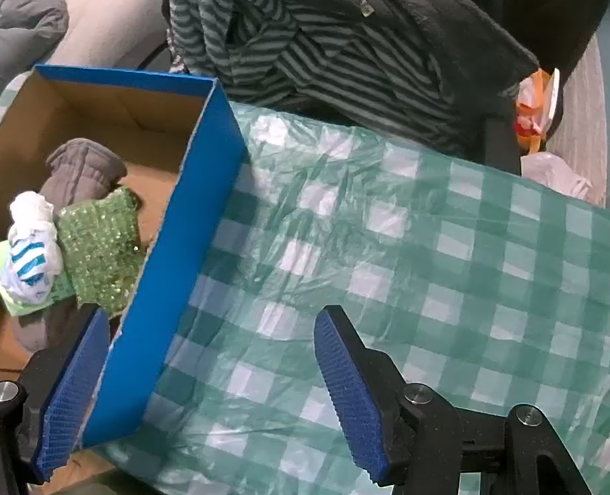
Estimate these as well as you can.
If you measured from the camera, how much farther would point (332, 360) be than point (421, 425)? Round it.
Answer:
Approx. 3 centimeters
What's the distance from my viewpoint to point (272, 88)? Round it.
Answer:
Approx. 61 centimeters
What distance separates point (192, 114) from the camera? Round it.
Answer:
Approx. 35 centimeters
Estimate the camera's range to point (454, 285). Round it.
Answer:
Approx. 35 centimeters
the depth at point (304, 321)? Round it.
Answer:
Approx. 35 centimeters
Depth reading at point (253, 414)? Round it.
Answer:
Approx. 33 centimeters
